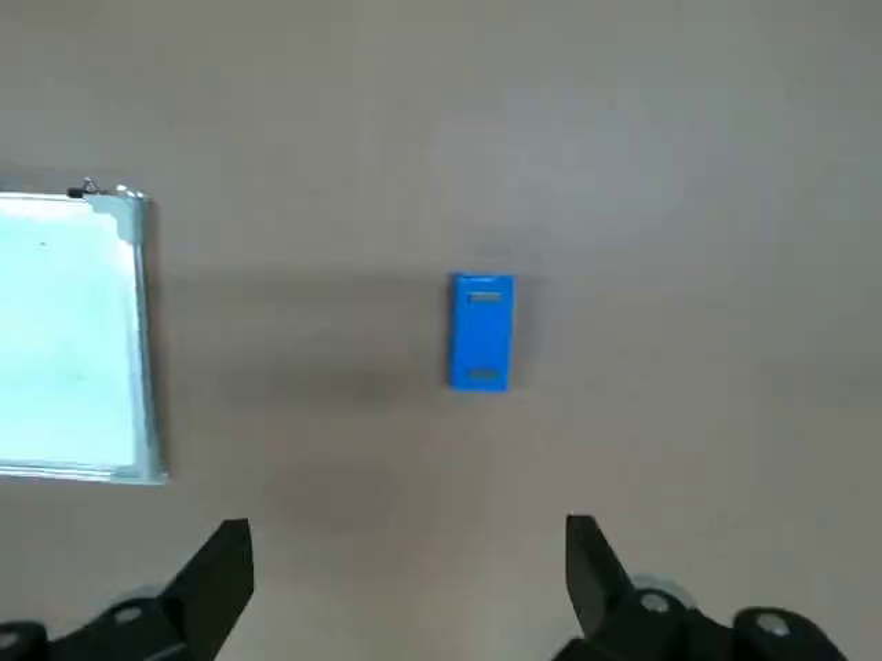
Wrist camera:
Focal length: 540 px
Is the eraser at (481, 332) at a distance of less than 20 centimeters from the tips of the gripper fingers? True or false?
False.
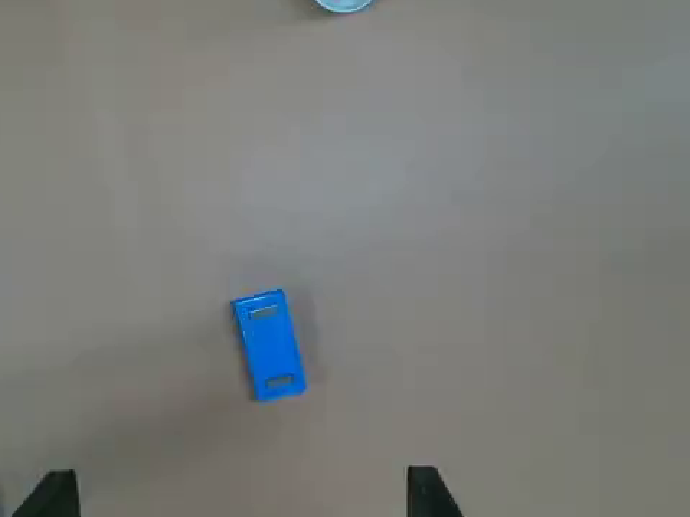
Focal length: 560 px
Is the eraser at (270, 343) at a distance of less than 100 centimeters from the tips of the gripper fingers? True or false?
True.
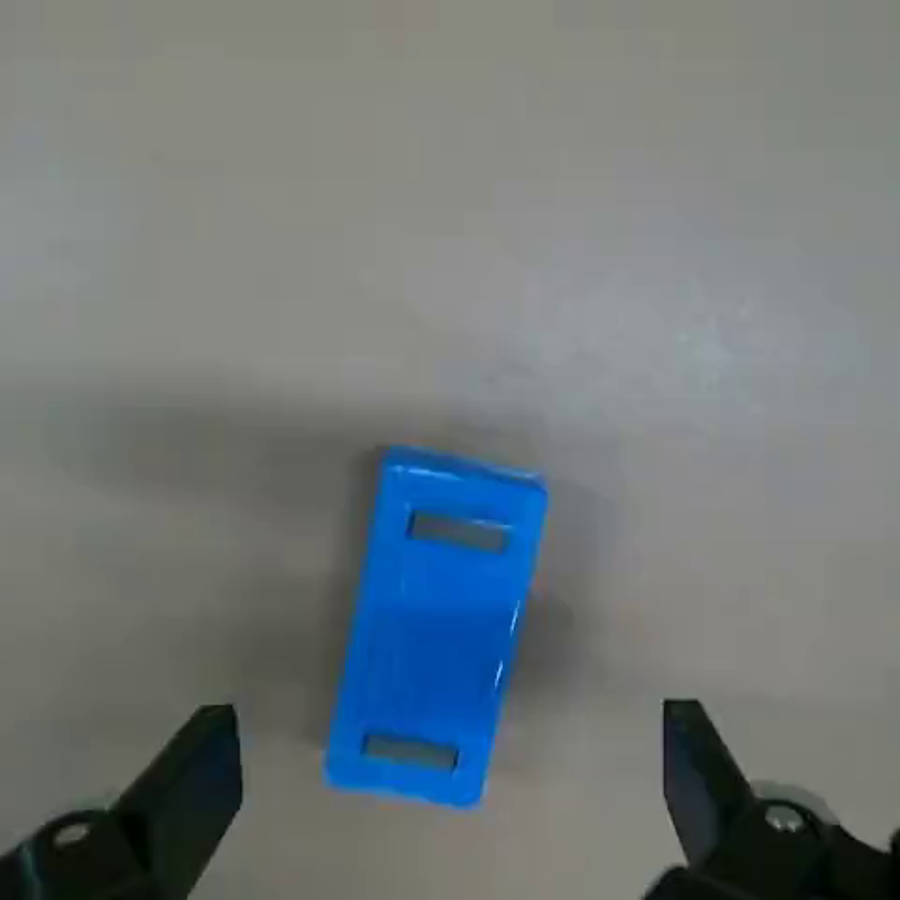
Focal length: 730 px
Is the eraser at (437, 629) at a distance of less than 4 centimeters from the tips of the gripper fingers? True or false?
False.
